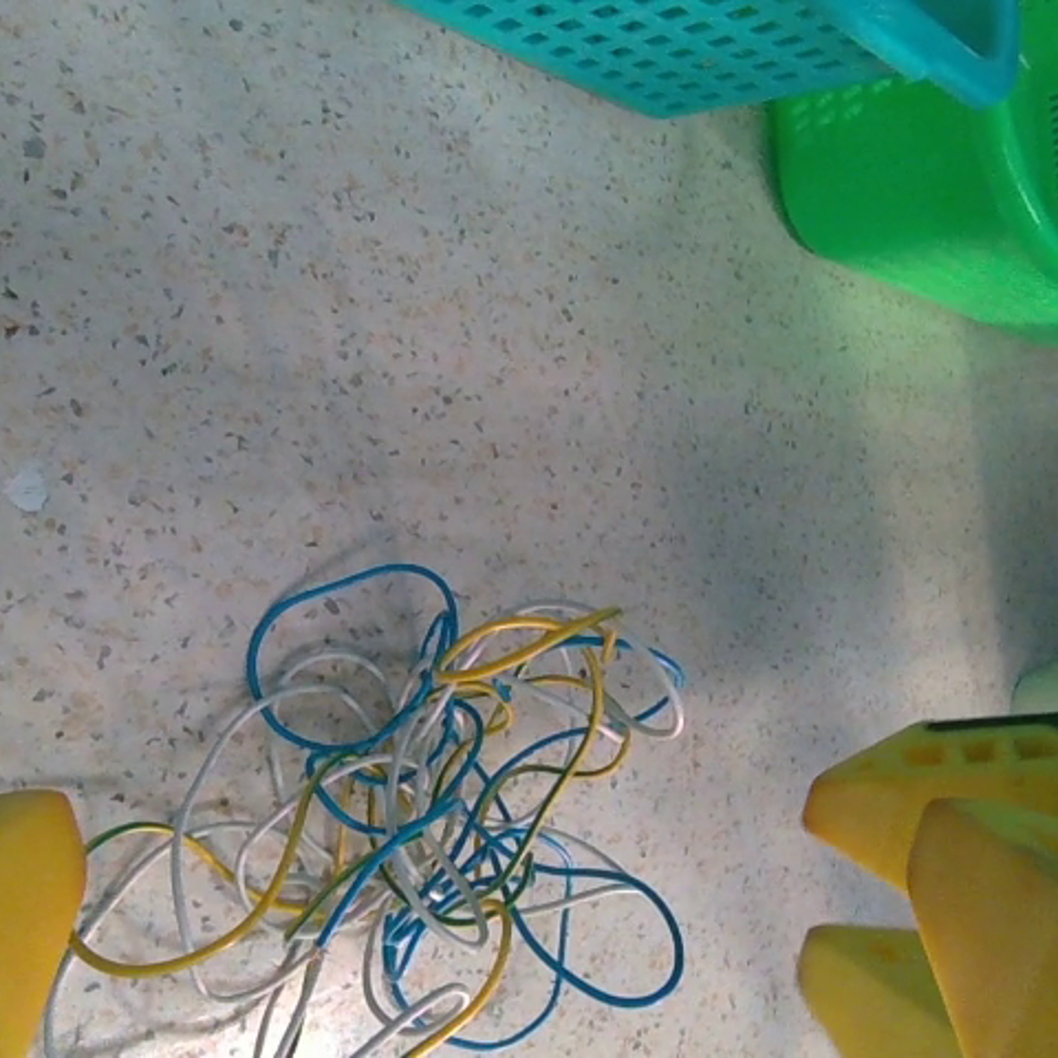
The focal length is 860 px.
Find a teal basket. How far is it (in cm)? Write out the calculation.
Location: (660, 56)
Edges: (516, 58), (1017, 58)
Apparent size = 1017 - 516 = 501 px
True size ≈ 14.2 cm
Distance from the camera = focal length · true size / apparent size = 860 · 14.2 / 501 = 24.4 cm
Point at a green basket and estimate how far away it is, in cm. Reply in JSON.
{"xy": [1032, 210], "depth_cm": 27.1}
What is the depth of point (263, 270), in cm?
20.6
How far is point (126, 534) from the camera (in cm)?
18.1
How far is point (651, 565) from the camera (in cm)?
28.8
